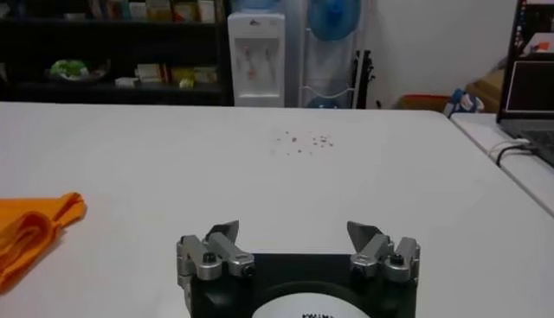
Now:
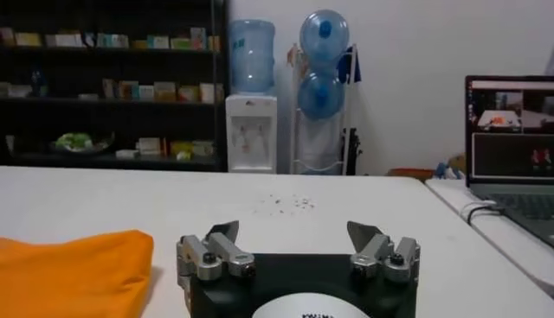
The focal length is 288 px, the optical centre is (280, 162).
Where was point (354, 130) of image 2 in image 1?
[368, 52]
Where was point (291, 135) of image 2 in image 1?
[299, 59]
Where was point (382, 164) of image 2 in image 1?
[395, 90]
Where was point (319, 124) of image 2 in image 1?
[331, 46]
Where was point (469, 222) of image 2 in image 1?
[498, 163]
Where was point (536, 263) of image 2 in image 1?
out of view
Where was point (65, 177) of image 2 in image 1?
[67, 114]
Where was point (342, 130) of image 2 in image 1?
[355, 53]
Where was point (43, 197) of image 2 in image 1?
[49, 137]
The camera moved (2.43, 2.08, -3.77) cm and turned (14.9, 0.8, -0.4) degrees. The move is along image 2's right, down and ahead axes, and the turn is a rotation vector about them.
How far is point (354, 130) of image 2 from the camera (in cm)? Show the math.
Match in image 1: (368, 52)
Lens distortion: small
Without the rotation = (368, 52) rotated by (-14.9, -0.8, 0.4) degrees = (359, 133)
Shift in x = 359 − 354 = 5 px, too small to triangulate
Depth by eye ≈ 192.7 cm
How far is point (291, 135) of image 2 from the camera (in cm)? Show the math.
Match in image 1: (299, 59)
Lens distortion: small
Without the rotation = (299, 59) rotated by (-14.9, -0.8, 0.4) degrees = (294, 138)
Shift in x = 294 − 291 = 3 px, too small to triangulate
Depth by eye ≈ 194.1 cm
